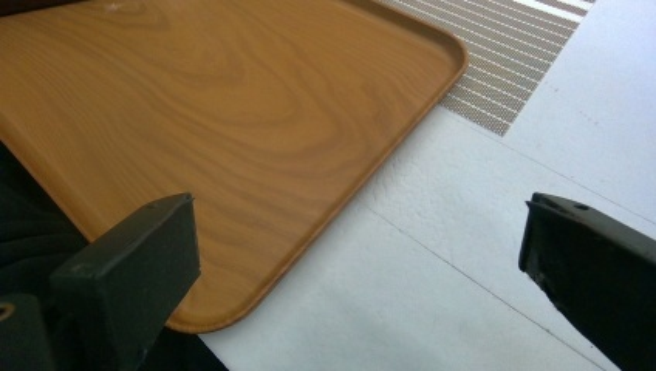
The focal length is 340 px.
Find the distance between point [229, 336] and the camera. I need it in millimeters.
163

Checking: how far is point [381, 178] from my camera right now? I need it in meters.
0.206

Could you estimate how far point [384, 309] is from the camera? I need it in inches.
6.6

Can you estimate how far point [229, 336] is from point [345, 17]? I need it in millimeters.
252

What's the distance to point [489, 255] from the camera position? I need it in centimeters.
18.2

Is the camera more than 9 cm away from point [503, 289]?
Yes.

